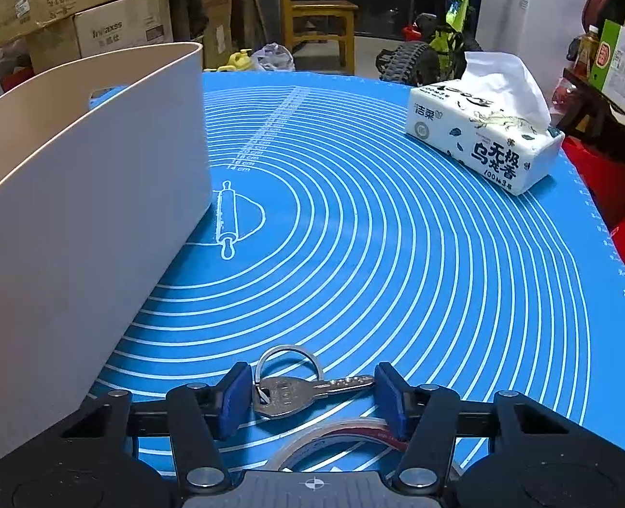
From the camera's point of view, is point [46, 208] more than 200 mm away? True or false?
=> False.
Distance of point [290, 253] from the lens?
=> Approx. 223 mm.
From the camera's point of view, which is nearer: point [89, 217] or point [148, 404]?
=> Point [148, 404].
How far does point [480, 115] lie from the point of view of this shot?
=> Approx. 270 mm.
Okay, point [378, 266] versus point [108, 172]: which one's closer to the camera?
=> Point [108, 172].
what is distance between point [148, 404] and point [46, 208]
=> Approx. 77 mm.
